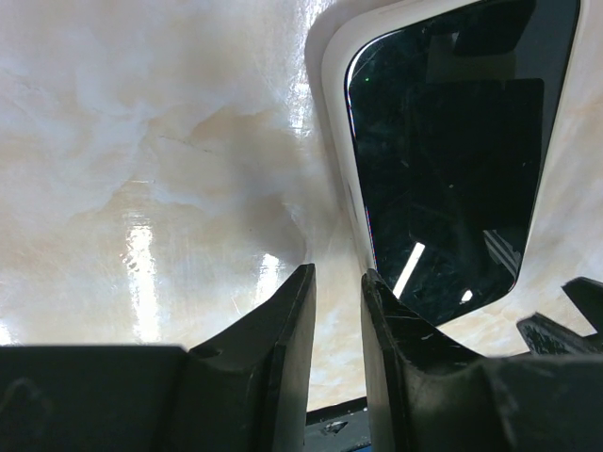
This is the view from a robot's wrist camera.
Prompt: Pixel (236, 350) or pixel (114, 295), farther from camera? Return JSON.
Response: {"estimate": "pixel (114, 295)"}

Prompt: As seen in the photo, which lies farther from the camera: pixel (105, 107) or pixel (510, 365)? Return JSON.
Response: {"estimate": "pixel (105, 107)"}

Prompt: Which object lies further away from the lens, pixel (505, 230) or pixel (333, 45)? Return JSON.
Response: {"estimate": "pixel (505, 230)"}

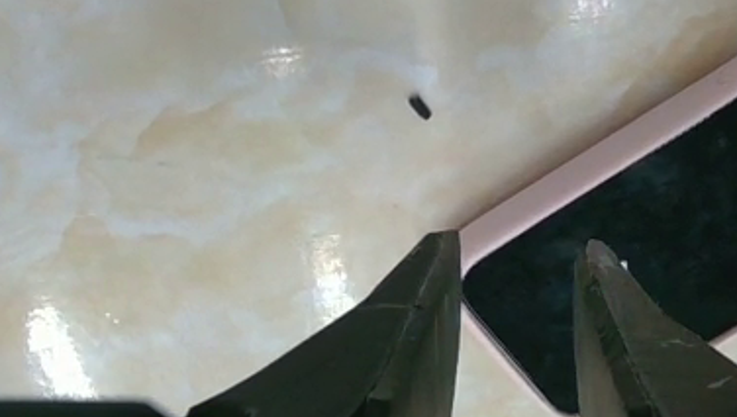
Prompt: As seen in the photo, which lies farther from the camera: pixel (95, 314) or pixel (46, 106)? Return JSON.
Response: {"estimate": "pixel (95, 314)"}

